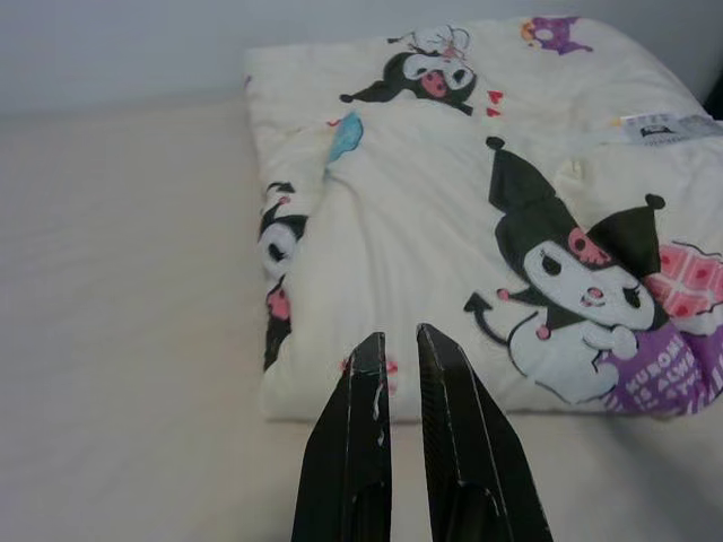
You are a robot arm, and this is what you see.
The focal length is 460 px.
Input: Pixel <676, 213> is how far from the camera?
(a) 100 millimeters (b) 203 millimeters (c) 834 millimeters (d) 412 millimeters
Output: d
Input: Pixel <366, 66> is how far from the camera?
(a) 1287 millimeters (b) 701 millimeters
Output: b
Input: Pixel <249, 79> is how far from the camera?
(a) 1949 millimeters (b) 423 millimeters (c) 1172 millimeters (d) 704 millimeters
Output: d
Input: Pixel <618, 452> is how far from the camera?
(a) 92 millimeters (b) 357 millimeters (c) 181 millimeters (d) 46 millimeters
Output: b
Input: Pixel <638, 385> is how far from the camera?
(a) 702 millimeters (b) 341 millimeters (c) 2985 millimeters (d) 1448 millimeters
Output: b
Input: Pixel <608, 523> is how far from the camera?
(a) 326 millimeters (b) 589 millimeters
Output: a
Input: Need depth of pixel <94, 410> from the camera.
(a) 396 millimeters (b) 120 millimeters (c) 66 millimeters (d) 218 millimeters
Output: a
